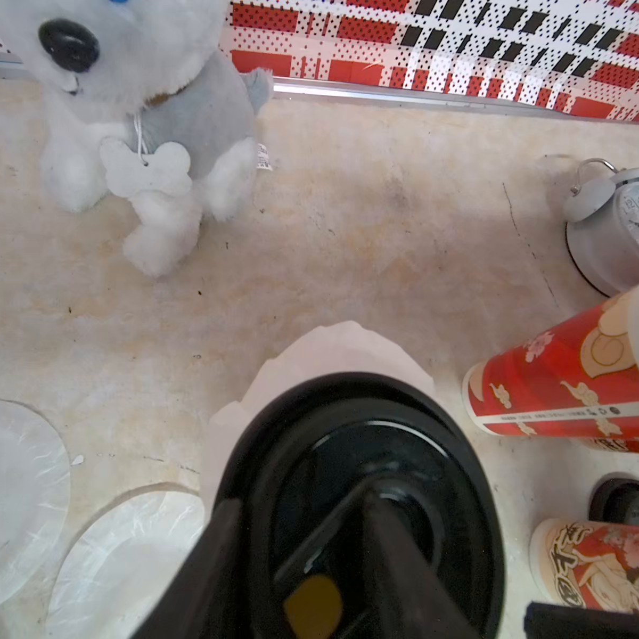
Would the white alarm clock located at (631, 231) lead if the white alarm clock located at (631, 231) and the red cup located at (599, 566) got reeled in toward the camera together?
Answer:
No
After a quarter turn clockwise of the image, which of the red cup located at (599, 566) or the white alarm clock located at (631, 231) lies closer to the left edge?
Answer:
The red cup
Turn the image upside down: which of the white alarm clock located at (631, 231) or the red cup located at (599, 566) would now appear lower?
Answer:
The white alarm clock
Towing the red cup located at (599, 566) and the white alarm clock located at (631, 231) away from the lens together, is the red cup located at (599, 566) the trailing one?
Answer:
Yes
